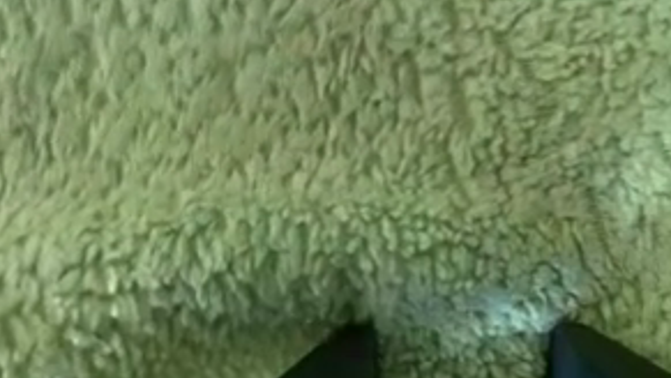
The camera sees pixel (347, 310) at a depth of 0.103 meters.
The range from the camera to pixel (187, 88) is 0.113 meters.
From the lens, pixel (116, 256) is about 0.107 meters away.
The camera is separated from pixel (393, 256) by 0.100 meters.
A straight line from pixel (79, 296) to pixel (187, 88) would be 0.033 meters long.
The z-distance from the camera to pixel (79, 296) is 0.106 meters.
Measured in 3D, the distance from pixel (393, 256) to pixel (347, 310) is 0.010 meters.
